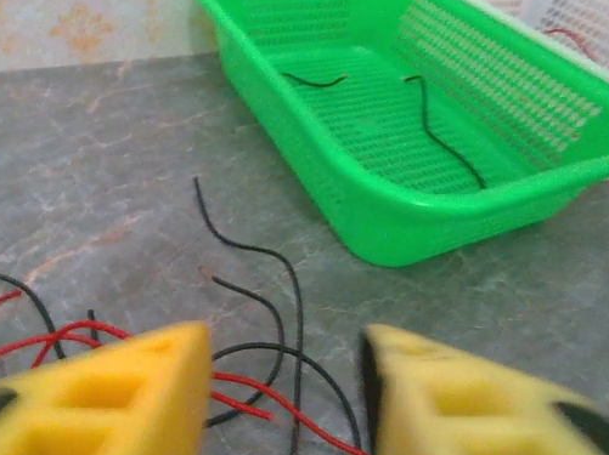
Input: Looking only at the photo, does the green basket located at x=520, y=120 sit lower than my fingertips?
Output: No.
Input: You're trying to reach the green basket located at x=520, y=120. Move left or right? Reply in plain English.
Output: The side of the gripper that the green basket is on is the right.
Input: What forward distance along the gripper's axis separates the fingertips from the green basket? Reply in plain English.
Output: In the pointing direction, the distance still to close between the jaws and the green basket is 33.8 centimeters.
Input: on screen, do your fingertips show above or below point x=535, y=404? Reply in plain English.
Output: In the camera image, the fingertips are above point x=535, y=404.
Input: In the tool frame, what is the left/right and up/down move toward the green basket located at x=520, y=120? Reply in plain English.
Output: The alignment correction needed for the green basket located at x=520, y=120 in the gripper frame is 21.4 centimeters to the right and 6.8 centimeters down.
